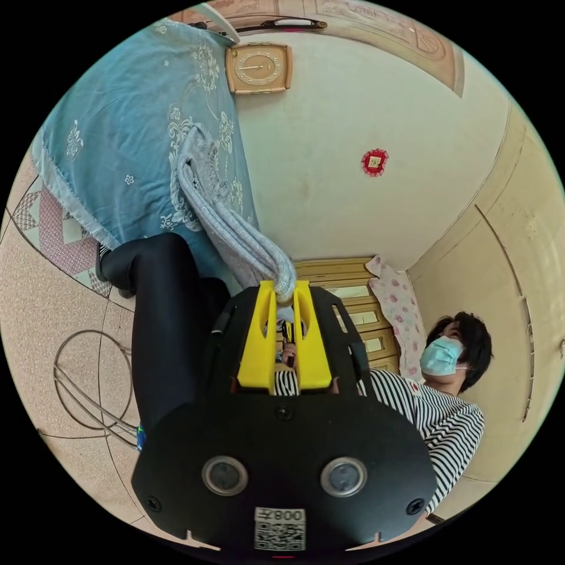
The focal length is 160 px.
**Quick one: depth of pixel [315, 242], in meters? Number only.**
1.5

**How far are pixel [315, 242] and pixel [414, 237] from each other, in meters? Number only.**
1.1

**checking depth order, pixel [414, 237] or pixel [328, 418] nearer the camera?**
pixel [328, 418]

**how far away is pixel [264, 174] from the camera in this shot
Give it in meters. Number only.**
0.9

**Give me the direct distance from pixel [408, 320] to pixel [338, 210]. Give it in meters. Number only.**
1.2

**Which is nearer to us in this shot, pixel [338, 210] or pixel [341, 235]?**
pixel [338, 210]

